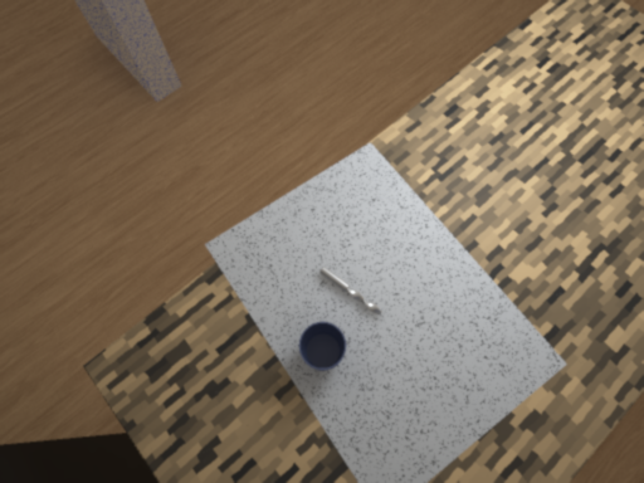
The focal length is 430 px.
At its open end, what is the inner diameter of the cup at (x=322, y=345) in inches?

roughly 2.2 in

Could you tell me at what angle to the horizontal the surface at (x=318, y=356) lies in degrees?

roughly 1°

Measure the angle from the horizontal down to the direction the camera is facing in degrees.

roughly 68°

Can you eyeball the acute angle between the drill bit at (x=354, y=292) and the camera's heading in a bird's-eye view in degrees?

roughly 51°

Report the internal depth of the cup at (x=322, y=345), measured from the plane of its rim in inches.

roughly 2.1 in

